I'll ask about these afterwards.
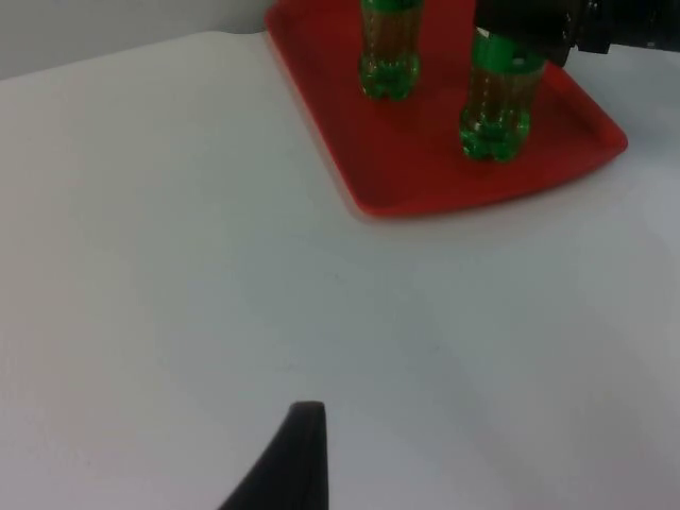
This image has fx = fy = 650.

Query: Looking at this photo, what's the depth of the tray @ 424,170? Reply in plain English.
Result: 22.7 inches or so.
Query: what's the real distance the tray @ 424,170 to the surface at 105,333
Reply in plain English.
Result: 11.6 inches
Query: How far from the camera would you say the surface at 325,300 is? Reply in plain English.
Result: Approximately 19.3 inches.
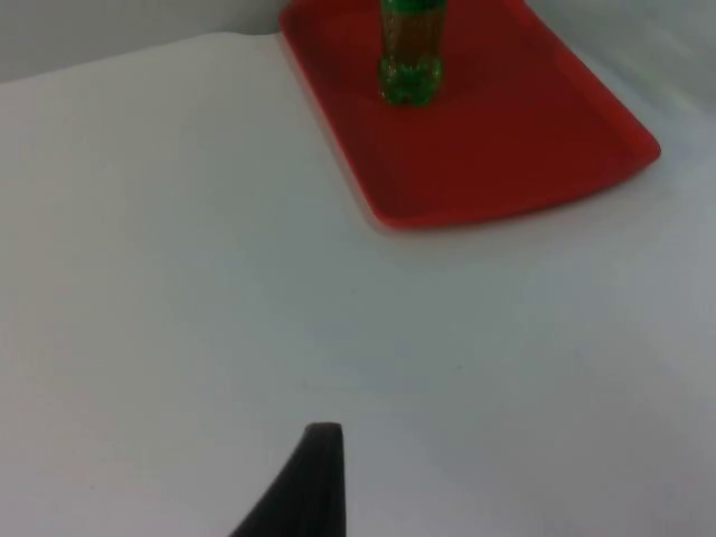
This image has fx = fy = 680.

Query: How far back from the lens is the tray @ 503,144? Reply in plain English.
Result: Estimated at 23.8 inches.
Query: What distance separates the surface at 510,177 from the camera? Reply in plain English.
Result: Its depth is about 22.7 inches.
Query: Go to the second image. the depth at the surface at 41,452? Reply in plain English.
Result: Depth: 16.6 inches.
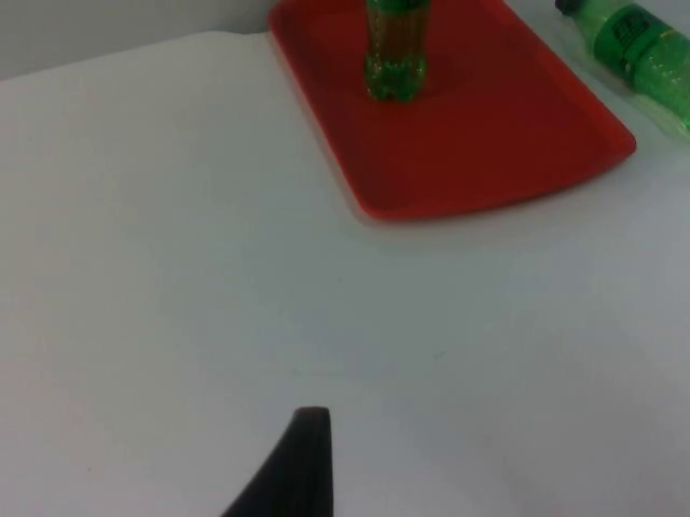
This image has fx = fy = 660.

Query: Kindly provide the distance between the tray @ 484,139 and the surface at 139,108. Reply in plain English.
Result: That's roughly 12.9 inches.
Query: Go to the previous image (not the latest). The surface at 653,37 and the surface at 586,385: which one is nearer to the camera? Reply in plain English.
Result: I'd say the surface at 586,385.
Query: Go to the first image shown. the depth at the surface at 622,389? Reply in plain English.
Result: I'd estimate 17.4 inches.
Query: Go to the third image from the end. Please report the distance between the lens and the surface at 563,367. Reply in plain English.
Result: Roughly 17.8 inches from the viewpoint.
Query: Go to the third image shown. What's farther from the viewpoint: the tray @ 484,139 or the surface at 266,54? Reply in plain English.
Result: It would be the surface at 266,54.
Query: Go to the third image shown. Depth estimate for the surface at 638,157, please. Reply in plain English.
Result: Around 23.4 inches.
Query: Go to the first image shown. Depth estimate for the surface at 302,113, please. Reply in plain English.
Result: 25.0 inches from the camera.
